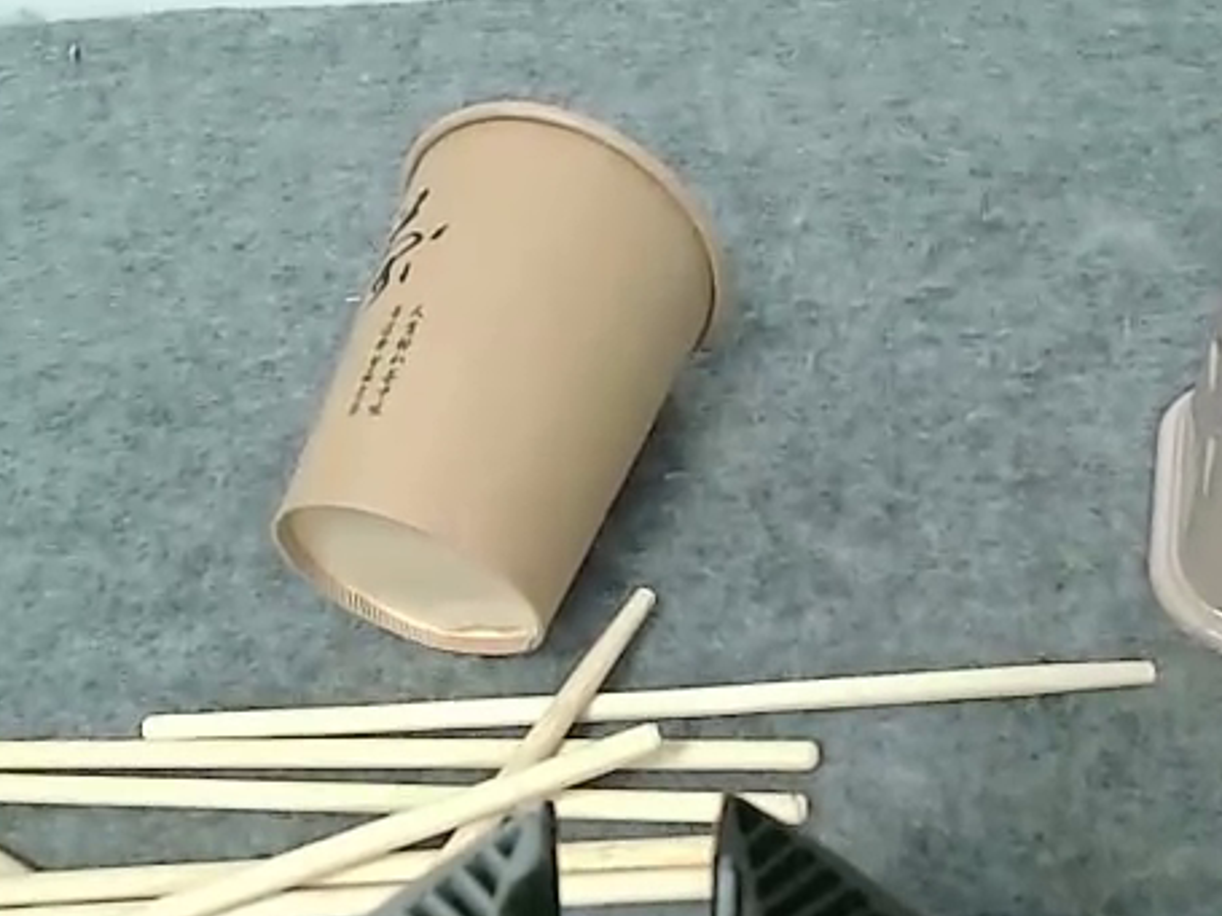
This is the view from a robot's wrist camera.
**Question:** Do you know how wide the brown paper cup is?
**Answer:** 0.055 m

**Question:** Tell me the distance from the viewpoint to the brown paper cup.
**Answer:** 0.209 m

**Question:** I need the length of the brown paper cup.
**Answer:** 0.099 m

